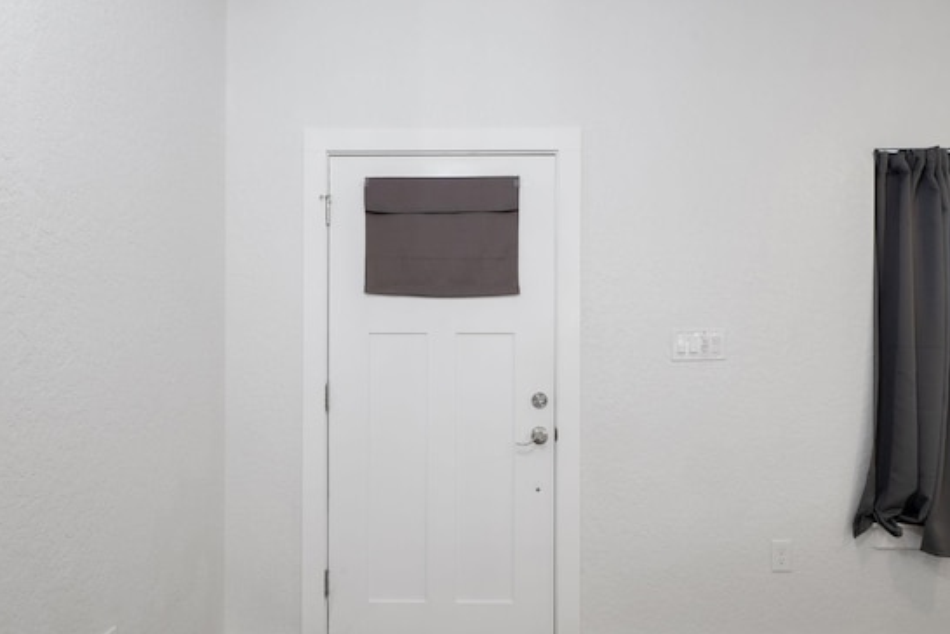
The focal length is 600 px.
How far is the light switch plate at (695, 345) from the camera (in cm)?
237.9
